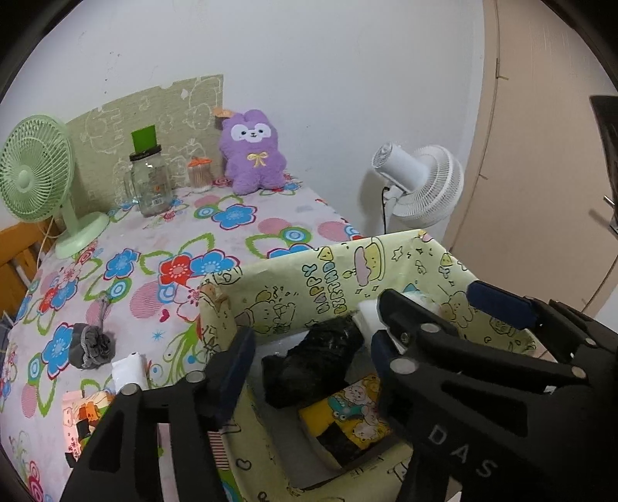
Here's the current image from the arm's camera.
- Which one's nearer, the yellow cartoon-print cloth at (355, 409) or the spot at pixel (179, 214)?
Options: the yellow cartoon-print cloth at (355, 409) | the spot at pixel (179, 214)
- the yellow cartoon-print cloth at (355, 409)
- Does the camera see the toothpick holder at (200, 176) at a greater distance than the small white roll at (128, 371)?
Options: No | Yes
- Yes
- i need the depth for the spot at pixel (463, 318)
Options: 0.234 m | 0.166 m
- 0.166 m
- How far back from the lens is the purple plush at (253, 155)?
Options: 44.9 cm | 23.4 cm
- 44.9 cm
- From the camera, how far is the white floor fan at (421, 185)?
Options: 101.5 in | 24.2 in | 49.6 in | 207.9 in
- 24.2 in
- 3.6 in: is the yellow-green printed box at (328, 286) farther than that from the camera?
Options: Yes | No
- Yes
